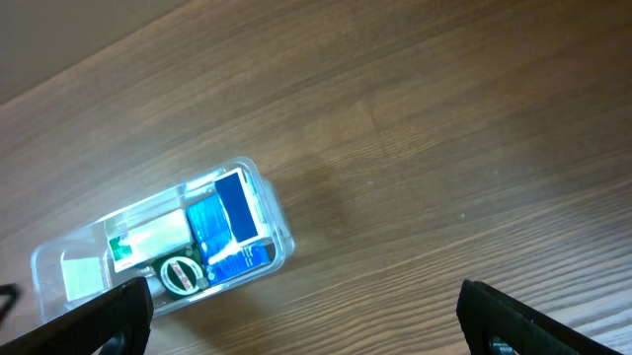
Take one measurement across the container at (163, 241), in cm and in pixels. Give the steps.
Real span ≈ 31.6 cm
Opposite edges: (38, 305), (279, 204)
Apparent span = sqrt((279 - 38)^2 + (305 - 204)^2) = 261 px
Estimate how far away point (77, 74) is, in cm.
55.9
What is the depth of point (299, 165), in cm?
44.8
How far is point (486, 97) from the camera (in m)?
0.412
